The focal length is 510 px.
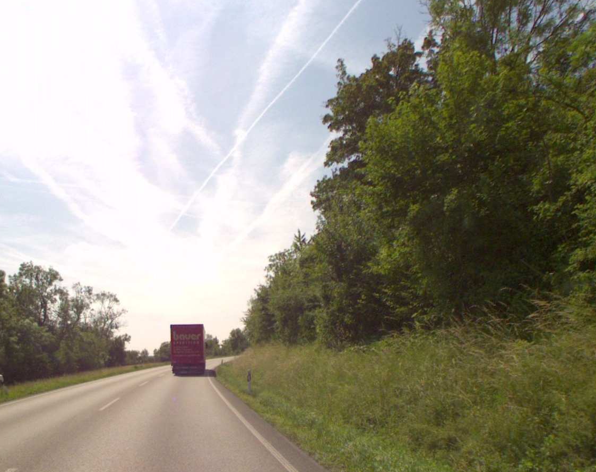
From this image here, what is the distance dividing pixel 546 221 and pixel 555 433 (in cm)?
628

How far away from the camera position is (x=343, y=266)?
20.3 metres

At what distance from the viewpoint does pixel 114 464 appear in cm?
650

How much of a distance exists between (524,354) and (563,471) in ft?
6.91

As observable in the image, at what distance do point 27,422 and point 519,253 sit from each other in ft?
37.3

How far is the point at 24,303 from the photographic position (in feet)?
220

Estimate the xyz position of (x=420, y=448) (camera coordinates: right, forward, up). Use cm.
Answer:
(186, 827, -325)

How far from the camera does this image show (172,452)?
756cm

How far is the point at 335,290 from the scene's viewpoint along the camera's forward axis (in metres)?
21.2

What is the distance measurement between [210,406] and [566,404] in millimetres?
10063

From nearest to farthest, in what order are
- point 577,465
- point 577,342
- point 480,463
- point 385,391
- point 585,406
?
point 577,465 → point 585,406 → point 480,463 → point 577,342 → point 385,391

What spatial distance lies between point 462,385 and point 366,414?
2252 mm

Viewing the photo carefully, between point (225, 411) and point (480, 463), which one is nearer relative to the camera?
point (480, 463)

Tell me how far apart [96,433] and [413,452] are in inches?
226

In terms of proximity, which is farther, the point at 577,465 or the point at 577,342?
the point at 577,342

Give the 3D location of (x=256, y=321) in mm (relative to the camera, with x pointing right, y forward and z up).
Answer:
(-4087, 49848, -7932)

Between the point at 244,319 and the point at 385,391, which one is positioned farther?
the point at 244,319

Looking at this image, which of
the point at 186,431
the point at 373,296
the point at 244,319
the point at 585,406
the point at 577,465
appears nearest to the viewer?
the point at 577,465

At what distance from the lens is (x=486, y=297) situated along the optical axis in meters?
12.2

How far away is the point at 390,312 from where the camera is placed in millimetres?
18052

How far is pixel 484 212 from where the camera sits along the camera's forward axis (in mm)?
12549

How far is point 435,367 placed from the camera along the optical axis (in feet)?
34.4

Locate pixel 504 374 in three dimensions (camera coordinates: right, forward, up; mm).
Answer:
(2751, 7848, -1942)
